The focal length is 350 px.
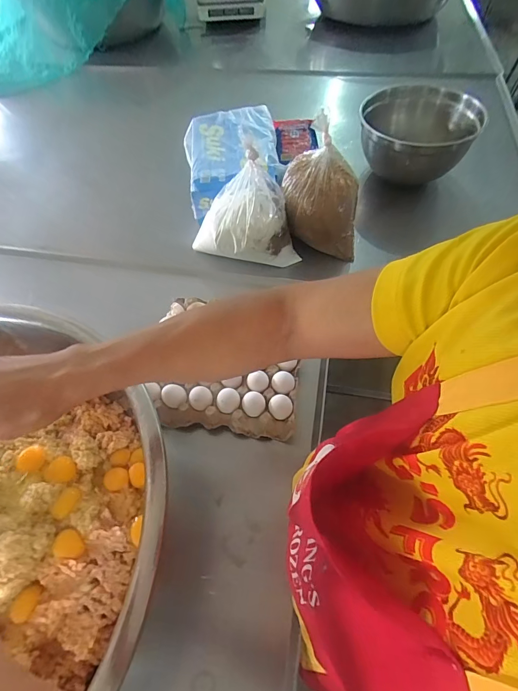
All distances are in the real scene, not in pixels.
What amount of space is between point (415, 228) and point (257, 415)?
3.127 ft

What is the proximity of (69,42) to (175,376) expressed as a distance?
1773 mm

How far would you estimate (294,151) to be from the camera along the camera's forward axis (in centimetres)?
111.5

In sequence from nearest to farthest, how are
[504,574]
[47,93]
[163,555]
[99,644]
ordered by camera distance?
1. [504,574]
2. [99,644]
3. [163,555]
4. [47,93]

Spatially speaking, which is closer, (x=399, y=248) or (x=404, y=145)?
(x=404, y=145)

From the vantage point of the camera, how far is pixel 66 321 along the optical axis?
553 mm

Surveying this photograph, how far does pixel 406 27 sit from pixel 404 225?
142.1cm

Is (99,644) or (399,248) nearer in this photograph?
(99,644)

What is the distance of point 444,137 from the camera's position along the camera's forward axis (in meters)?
1.088

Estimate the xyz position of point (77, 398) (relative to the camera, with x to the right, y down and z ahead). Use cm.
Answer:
(-16.9, 5.0, 32.6)

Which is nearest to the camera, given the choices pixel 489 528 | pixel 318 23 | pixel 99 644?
pixel 489 528

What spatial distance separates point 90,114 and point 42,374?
4.863 feet

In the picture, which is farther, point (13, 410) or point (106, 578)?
point (106, 578)

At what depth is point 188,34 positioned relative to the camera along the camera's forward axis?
161.3cm

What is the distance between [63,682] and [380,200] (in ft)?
4.044

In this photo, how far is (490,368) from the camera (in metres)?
0.207

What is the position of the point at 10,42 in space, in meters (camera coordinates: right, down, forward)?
(-1.031, -1.257, 1.457)

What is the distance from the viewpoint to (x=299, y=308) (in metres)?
0.338

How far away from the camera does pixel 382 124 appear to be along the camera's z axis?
1069 mm

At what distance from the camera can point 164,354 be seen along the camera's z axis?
13.67 inches

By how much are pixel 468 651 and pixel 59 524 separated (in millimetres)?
486

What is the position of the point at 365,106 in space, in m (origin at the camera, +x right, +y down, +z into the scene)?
(0.308, -0.691, 1.016)

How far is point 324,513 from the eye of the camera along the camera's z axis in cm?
31.1
